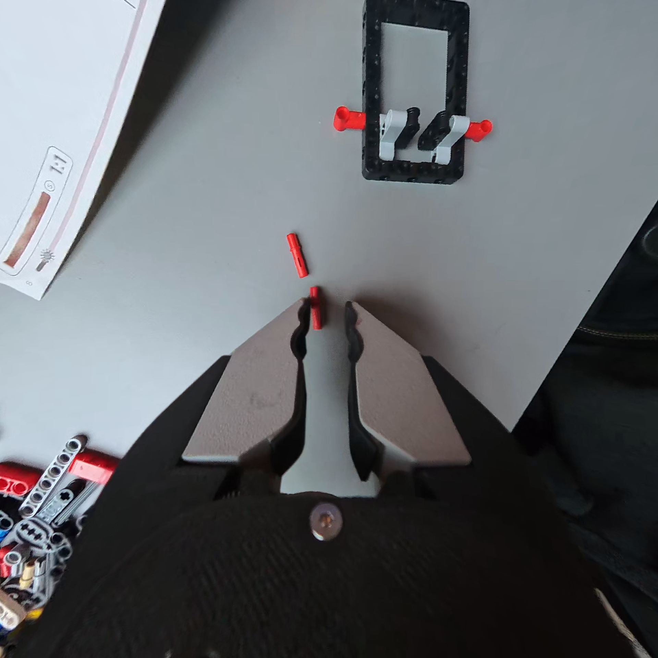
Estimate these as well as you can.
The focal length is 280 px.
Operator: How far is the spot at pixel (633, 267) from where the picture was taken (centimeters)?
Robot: 18.5 cm from the camera.
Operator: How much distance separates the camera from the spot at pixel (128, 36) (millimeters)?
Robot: Roughly 109 mm.
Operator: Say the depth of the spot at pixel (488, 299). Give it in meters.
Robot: It's 0.170 m away.
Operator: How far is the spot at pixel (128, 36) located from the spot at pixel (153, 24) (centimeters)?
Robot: That's roughly 1.1 cm.
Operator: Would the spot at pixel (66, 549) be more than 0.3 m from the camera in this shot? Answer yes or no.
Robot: no
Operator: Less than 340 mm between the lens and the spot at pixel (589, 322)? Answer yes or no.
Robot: yes
